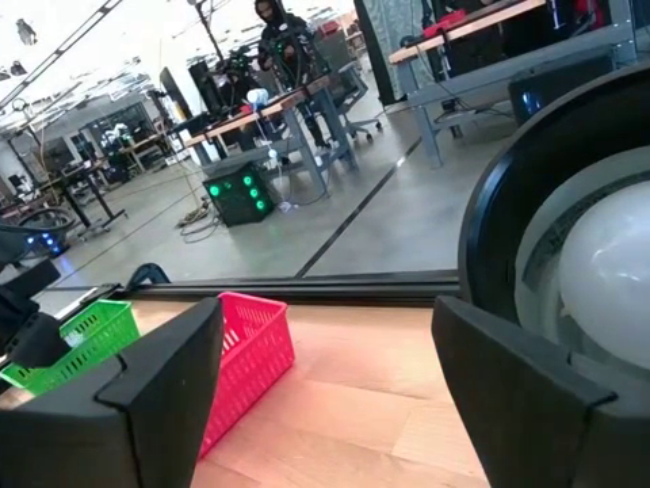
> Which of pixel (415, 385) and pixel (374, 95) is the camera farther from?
Pixel (374, 95).
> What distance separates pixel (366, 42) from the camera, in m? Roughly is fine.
5.1 meters.
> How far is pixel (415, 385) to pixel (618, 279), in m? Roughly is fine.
0.2 meters.
